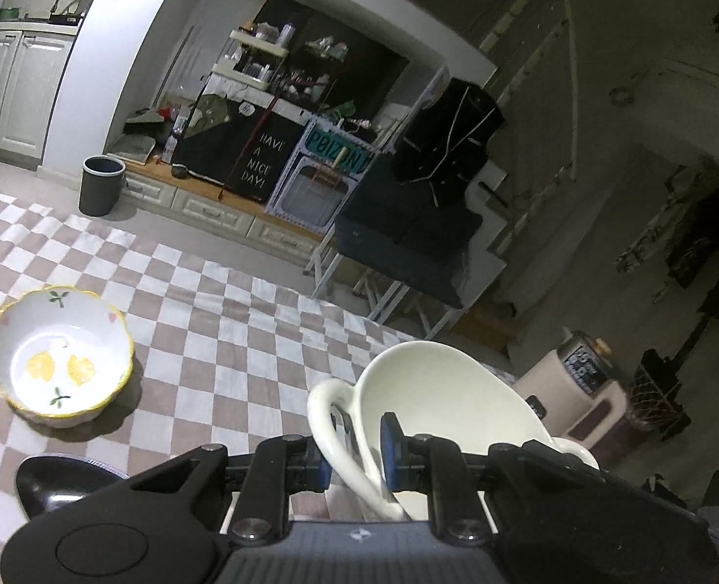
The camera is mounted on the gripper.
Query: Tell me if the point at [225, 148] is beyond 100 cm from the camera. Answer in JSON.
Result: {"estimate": true}
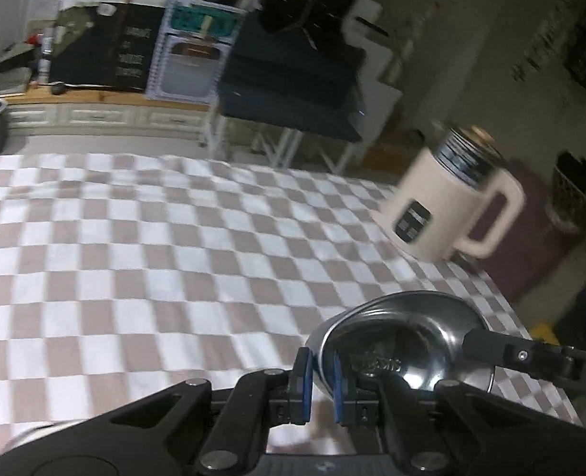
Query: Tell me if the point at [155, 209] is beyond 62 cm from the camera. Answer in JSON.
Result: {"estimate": false}
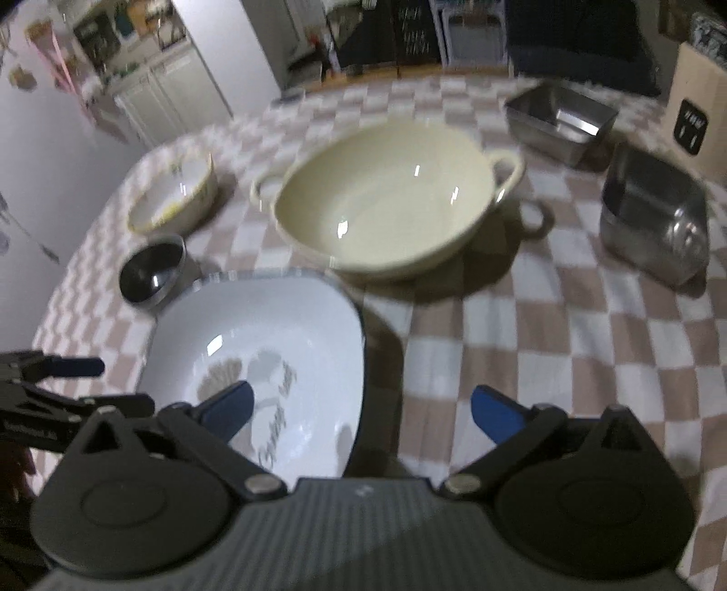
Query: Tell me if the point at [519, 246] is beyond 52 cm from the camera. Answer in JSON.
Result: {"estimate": false}
